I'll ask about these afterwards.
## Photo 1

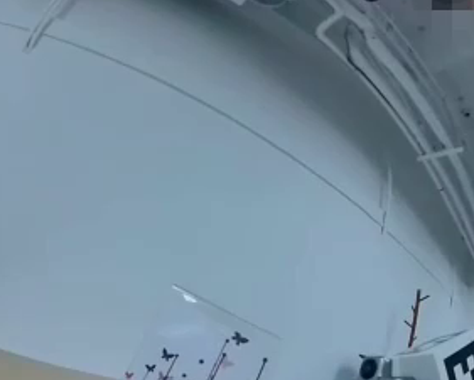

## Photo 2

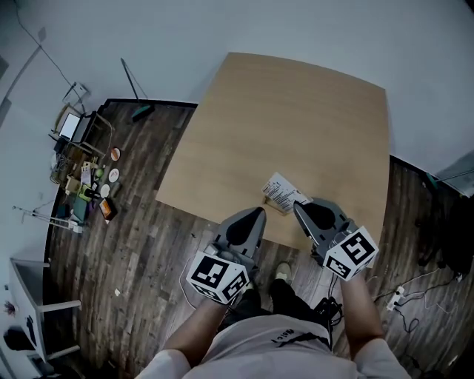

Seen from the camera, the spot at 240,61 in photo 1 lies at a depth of 1528 millimetres.
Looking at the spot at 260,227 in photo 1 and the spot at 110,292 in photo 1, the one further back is the spot at 260,227 in photo 1.
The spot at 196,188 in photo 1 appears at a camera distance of 1135 millimetres.
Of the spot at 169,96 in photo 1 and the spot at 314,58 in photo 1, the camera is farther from the spot at 314,58 in photo 1.
